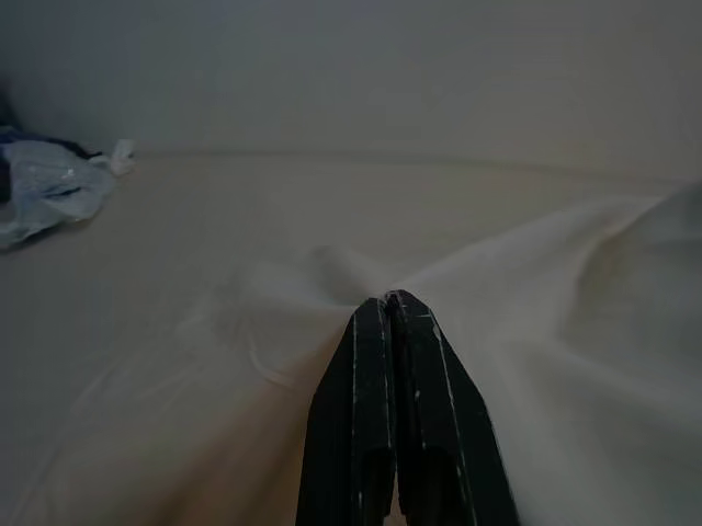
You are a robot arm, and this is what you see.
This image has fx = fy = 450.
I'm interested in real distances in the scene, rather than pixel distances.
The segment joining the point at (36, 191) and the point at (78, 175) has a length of 7 centimetres.
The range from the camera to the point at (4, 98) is 82 centimetres.
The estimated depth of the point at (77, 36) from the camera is 78 centimetres.
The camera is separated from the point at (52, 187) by 76 centimetres.
